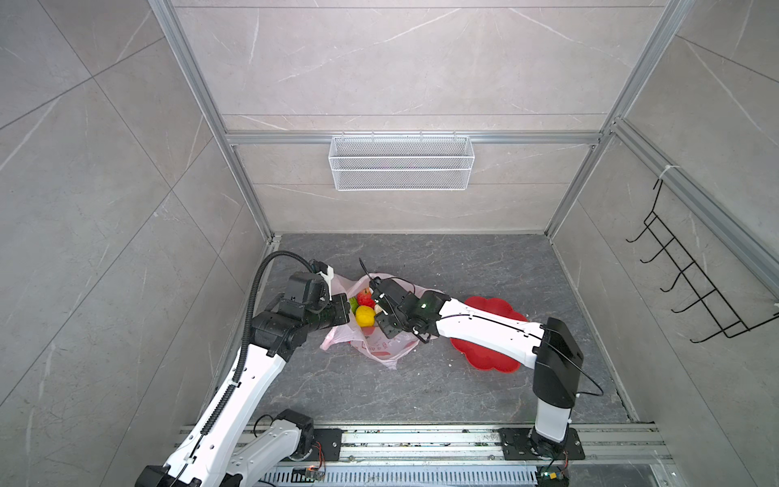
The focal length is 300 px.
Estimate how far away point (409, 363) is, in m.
0.890
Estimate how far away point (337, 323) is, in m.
0.642
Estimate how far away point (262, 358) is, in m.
0.457
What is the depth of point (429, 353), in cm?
90.9
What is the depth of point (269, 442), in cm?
56.1
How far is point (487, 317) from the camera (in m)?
0.527
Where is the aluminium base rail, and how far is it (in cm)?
(322, 449), 74.3 cm
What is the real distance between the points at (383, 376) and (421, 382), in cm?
11.2
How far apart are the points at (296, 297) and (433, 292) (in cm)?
26.5
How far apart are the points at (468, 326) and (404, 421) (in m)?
0.423
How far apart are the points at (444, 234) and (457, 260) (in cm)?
14.7
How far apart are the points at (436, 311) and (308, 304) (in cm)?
24.1
